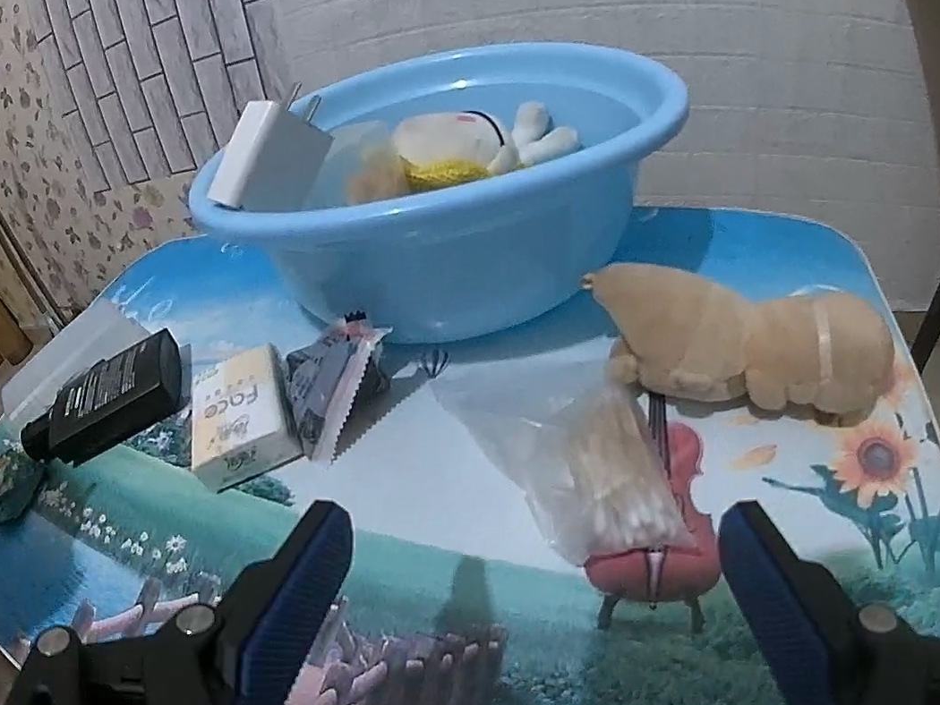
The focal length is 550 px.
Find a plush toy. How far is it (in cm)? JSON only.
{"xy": [693, 340], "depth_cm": 18.7}
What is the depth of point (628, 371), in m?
0.207
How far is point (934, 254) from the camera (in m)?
0.775
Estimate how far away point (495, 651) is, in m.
0.151
